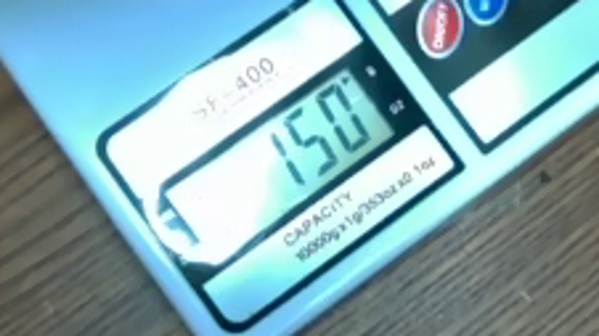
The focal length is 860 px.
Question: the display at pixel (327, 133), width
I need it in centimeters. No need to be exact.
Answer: I'd estimate 2 centimeters.

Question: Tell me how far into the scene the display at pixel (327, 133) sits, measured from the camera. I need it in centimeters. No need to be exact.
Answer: About 20 centimeters.

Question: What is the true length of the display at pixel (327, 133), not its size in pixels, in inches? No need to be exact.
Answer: 2 inches end to end.

